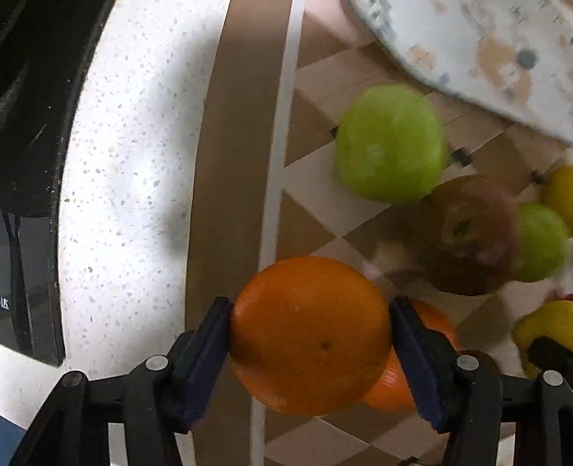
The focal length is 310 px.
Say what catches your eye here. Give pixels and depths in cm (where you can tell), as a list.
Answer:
- speckled white counter (131, 130): 16.8 cm
- dark red apple (464, 236): 12.8 cm
- patterned oval plate (474, 24): 18.2 cm
- black induction cooker (0, 160)
- checkered mat (323, 241): 18.2 cm
- large green apple (389, 143): 13.4 cm

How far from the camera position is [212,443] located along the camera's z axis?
17.9cm

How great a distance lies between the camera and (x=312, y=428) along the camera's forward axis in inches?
7.31

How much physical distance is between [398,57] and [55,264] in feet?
0.886

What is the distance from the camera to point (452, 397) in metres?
0.065

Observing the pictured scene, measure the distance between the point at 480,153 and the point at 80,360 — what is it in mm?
326

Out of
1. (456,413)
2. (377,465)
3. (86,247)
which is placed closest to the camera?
(456,413)

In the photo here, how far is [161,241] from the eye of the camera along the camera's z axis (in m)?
0.173

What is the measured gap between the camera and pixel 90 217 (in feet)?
0.550

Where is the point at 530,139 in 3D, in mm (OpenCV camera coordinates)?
(209, -79, 196)

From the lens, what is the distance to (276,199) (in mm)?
179

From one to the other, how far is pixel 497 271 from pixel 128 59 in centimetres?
25.8

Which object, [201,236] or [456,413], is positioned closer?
[456,413]

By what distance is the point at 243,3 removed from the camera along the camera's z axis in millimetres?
171

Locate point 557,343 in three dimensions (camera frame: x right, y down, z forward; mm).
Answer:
(151, 66, 116)

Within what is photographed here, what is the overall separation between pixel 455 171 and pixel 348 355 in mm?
158

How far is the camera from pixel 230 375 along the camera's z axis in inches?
7.05

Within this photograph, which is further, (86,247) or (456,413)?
(86,247)
